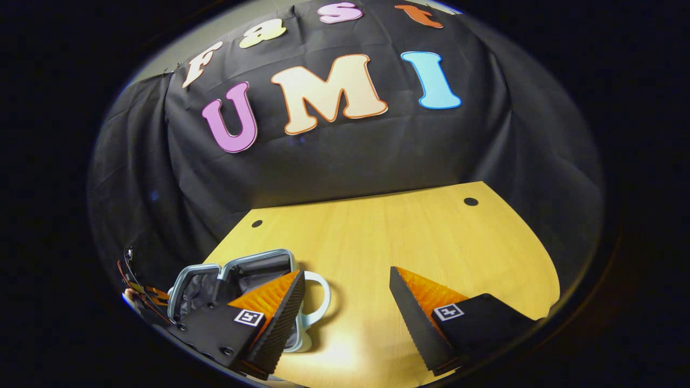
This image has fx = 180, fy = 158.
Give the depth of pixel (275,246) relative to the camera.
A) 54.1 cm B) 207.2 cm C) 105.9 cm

A

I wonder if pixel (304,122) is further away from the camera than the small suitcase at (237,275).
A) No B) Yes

B

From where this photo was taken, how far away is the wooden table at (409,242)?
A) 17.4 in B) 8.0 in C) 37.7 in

A

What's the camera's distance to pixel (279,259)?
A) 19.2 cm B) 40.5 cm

B

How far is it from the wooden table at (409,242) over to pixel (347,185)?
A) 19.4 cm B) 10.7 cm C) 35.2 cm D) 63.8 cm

C

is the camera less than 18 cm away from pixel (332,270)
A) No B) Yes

A

